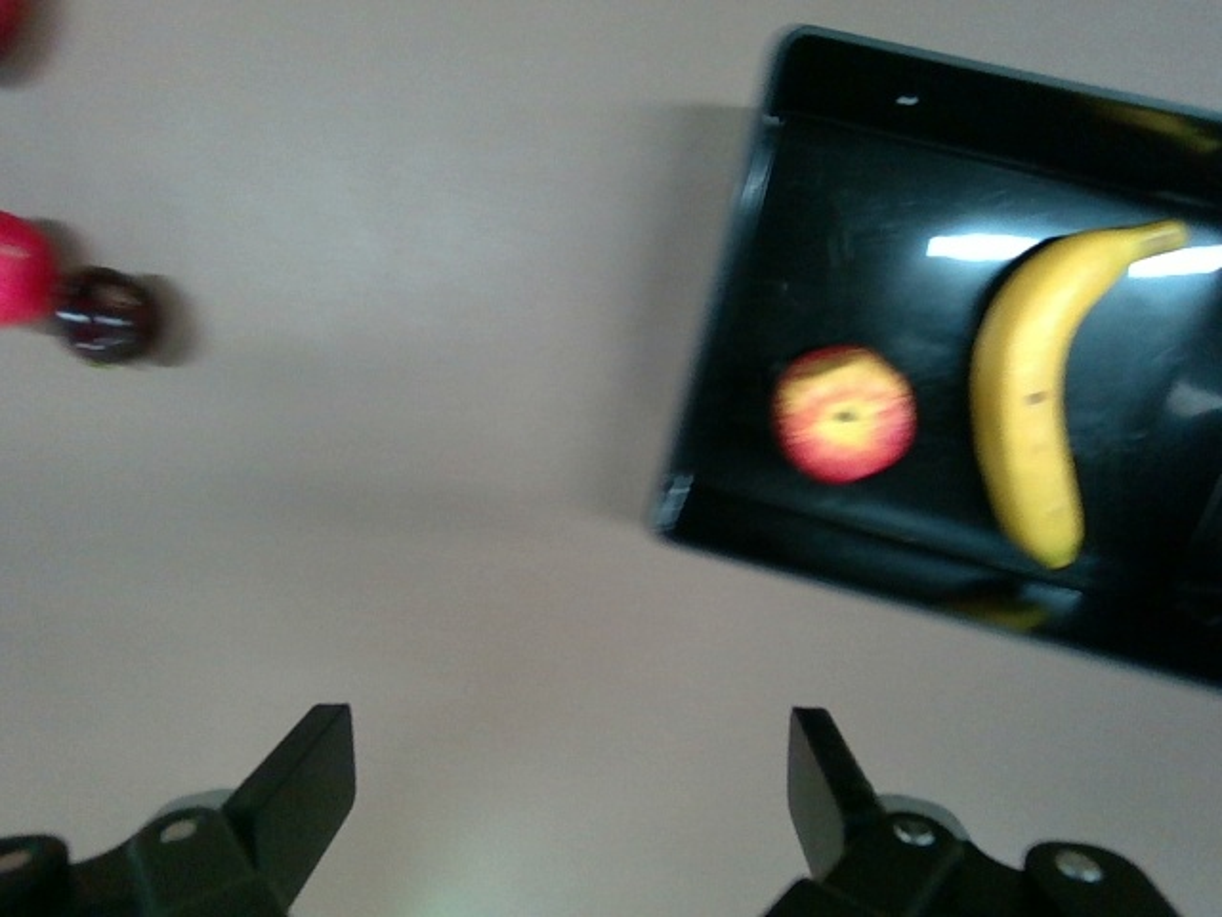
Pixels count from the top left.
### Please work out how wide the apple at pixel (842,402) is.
Somewhere near 7.1 cm.

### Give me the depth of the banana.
Close to 38.2 cm.

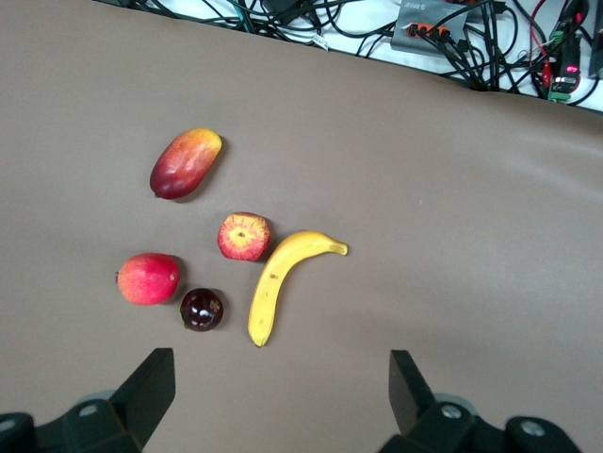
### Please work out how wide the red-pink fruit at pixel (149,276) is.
Somewhere near 8.1 cm.

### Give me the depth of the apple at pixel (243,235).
Close to 48.7 cm.

